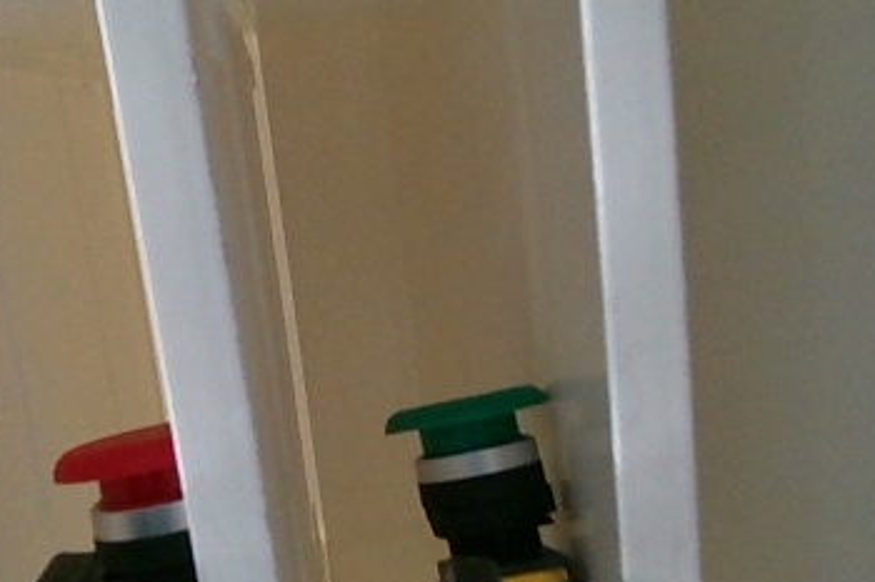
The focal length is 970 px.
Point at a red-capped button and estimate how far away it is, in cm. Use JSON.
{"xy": [123, 468], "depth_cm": 17.8}
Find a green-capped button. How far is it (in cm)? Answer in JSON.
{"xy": [468, 418], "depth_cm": 21.7}
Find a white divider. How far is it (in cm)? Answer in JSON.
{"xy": [198, 310], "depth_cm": 13.7}
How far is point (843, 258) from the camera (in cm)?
21.3
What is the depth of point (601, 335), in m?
0.148
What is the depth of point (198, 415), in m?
0.139
